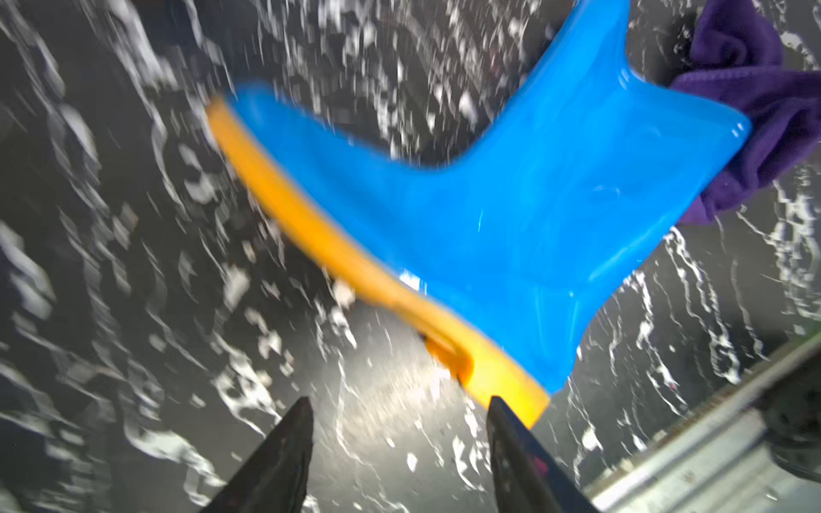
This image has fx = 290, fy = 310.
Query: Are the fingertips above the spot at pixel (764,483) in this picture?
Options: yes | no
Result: yes
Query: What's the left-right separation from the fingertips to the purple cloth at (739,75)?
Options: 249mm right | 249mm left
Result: 249mm right
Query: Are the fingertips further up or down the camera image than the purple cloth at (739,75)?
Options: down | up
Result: down
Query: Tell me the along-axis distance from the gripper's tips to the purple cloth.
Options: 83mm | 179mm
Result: 179mm
